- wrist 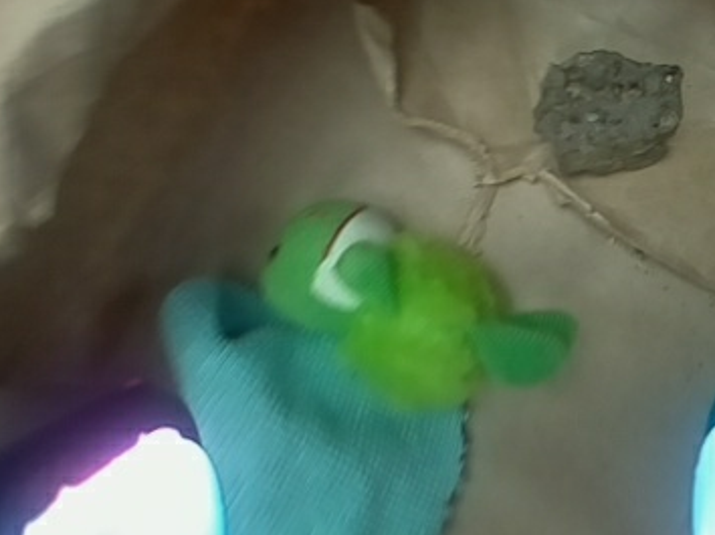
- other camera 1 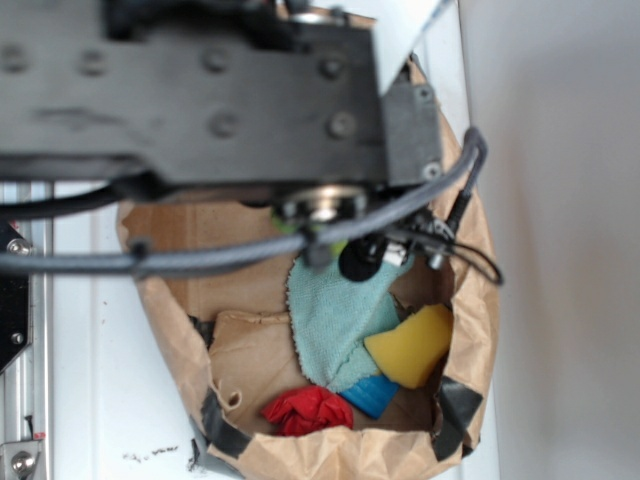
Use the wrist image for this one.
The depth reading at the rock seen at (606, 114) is 17.1cm.
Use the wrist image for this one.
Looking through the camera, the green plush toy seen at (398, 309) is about 16.1cm away.
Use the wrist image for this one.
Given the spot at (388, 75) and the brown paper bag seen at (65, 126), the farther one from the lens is the spot at (388, 75).
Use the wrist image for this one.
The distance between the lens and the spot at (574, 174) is 19.1cm.
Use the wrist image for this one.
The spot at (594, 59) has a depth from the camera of 17.9cm.
